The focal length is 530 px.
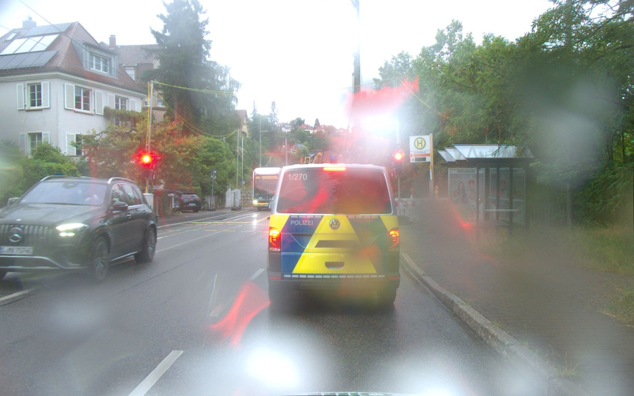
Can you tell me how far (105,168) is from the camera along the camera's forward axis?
29.8m

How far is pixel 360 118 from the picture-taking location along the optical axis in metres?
58.3

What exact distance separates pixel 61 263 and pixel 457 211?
13.8m

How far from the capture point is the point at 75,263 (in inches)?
347

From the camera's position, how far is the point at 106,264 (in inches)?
361

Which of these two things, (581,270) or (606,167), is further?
(606,167)

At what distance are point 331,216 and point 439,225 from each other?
12.5 m

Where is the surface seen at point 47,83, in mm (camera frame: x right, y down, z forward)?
(-17404, -6726, 33720)

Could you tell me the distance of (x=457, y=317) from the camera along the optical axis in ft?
23.3

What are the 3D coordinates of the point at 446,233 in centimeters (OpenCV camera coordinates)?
(425, 127, 1828)

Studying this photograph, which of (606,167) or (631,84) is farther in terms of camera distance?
(606,167)

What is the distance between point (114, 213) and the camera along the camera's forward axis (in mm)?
9792

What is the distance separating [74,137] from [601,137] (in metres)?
30.6

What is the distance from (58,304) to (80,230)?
6.01ft

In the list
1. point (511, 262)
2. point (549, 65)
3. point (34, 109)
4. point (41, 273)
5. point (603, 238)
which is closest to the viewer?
point (41, 273)

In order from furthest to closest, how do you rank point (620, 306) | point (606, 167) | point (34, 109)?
point (34, 109), point (606, 167), point (620, 306)

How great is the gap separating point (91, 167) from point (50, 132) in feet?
22.8

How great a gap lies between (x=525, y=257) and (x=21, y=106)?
33448 mm

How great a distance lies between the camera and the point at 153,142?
91.1 feet

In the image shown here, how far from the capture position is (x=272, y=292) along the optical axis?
7.01 metres

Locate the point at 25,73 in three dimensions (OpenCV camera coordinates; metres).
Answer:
(-18.69, -7.30, 33.61)

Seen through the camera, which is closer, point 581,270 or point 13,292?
point 13,292

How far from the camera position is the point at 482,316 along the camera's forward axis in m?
6.34
